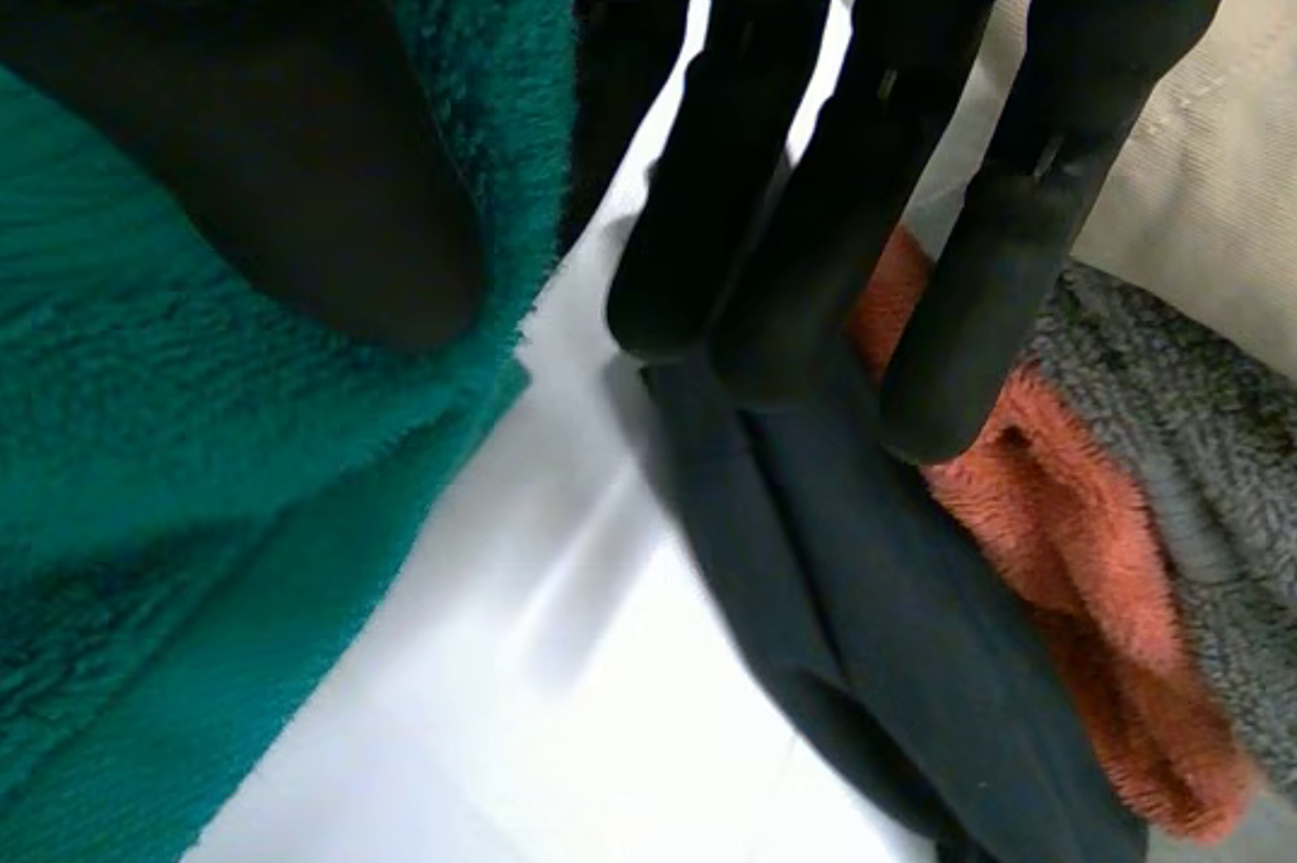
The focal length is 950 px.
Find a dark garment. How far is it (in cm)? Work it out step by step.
Location: (876, 625)
Edges: (807, 736), (1014, 598)
Span in pixels = sqrt((1014 - 807)**2 + (736 - 598)**2) = 249 px
Physical span ~ 5.9 cm
Distance = focal length * physical span / span in pixels = 950 * 5.9 / 249 = 22.5 cm
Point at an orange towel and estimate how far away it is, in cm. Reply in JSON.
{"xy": [1052, 512], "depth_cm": 20.4}
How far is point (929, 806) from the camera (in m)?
0.238
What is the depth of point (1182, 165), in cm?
14.8
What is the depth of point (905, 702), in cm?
21.3
